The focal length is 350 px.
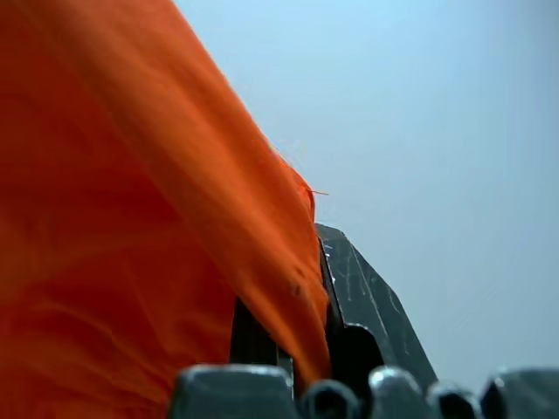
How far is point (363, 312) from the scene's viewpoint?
62 millimetres

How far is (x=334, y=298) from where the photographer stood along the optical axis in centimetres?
6.4

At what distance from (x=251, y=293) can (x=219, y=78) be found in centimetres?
4.5

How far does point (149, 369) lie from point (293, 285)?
0.069 metres

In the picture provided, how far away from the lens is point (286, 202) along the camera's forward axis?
0.068 metres

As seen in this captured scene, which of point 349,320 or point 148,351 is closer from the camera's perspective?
point 349,320

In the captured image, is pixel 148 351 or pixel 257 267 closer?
pixel 257 267

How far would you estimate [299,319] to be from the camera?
6.0 cm

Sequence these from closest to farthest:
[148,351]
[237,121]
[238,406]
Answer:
[238,406], [237,121], [148,351]

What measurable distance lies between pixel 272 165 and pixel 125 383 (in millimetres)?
87

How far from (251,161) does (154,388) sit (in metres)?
0.080

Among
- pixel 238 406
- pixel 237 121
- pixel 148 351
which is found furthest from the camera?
pixel 148 351

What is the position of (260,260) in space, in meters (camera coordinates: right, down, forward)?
(-0.003, 0.009, 0.061)

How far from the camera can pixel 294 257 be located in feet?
0.215

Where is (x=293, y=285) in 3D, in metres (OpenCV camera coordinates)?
(0.003, 0.014, 0.062)

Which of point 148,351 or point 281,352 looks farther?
point 148,351

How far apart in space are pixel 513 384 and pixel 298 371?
0.032 meters

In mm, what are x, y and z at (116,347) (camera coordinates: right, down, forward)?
(-50, 44, 107)

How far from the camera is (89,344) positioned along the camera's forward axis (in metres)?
0.109

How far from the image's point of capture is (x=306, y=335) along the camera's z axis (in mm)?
60

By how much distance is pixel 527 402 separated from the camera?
50mm

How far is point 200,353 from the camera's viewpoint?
0.324ft
